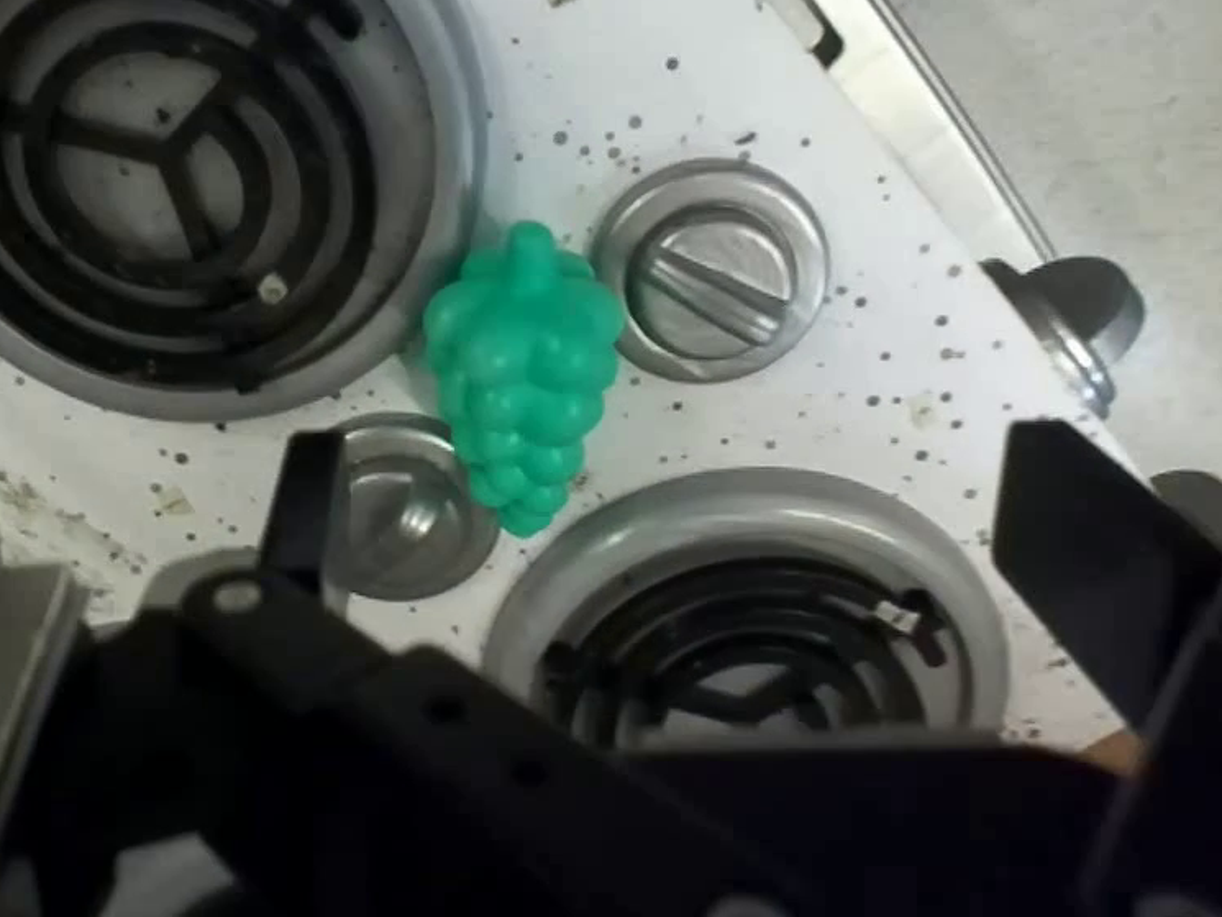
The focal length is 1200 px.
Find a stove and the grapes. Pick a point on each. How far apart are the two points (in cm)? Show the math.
Stove: at (553, 92), depth ≈ 26.2 cm
Grapes: at (530, 371), depth ≈ 24.8 cm
Difference in the image plane ≈ 6.1 cm
Depth difference = 26.2 - 24.8 = 1.4 cm
Distance = √(difference in the image plane² + depth difference²) = √(6.1² + 1.4²) = 6.3 cm
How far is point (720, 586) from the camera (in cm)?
29.5
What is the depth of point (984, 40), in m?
0.844
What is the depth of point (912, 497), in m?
0.299
